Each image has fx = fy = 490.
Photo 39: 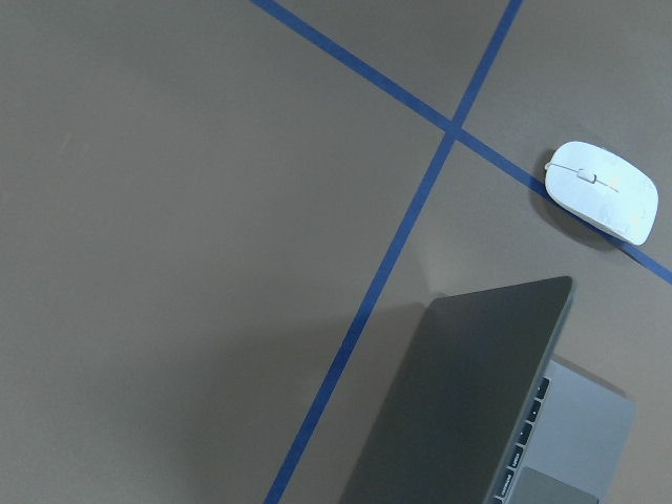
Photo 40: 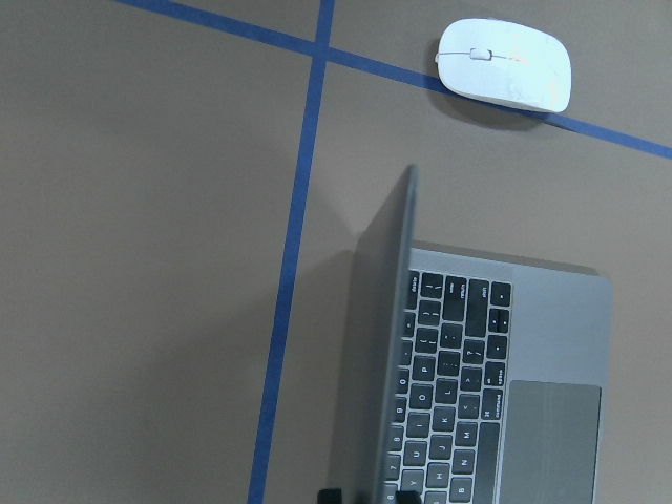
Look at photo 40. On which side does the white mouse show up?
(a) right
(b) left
a
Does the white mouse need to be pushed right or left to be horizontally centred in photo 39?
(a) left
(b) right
a
